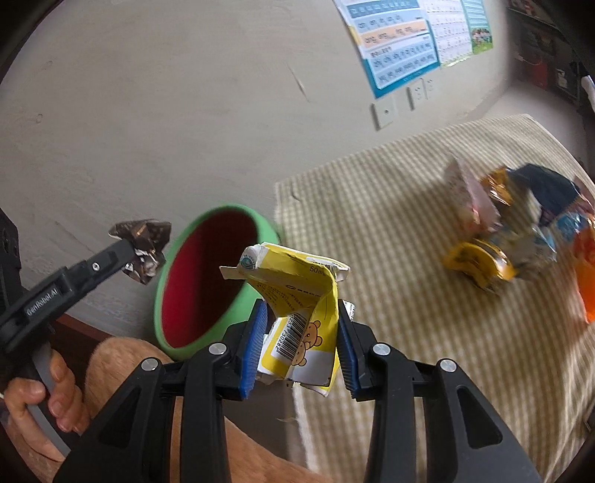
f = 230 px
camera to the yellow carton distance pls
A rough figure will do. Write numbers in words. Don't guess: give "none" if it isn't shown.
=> one hundred thirty-three millimetres
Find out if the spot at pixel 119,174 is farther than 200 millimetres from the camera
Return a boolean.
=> true
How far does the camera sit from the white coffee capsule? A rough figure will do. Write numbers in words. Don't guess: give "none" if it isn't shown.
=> none
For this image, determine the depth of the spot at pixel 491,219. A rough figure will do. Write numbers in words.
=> one hundred fifty-seven millimetres
